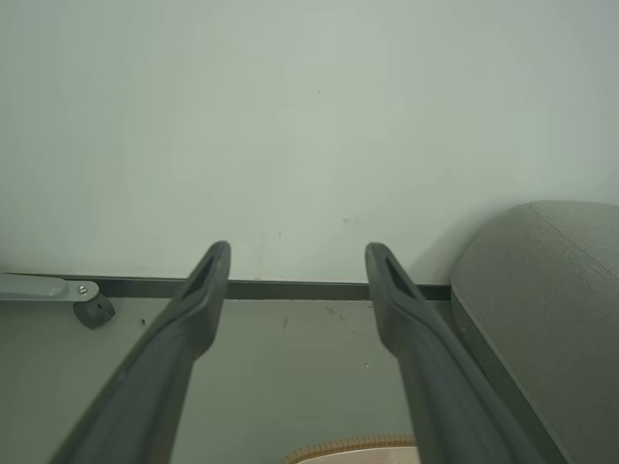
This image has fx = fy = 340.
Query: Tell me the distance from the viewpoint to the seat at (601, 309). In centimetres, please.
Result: That's 44.6 centimetres.
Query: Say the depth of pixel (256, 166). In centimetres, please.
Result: Maybe 53.5 centimetres.
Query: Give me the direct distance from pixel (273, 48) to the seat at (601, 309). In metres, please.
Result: 0.558 metres or so.
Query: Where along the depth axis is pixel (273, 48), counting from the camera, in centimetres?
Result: That's 44.2 centimetres.
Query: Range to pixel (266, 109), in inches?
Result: Looks like 19.2 inches.
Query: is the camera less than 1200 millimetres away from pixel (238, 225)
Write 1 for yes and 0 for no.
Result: 1
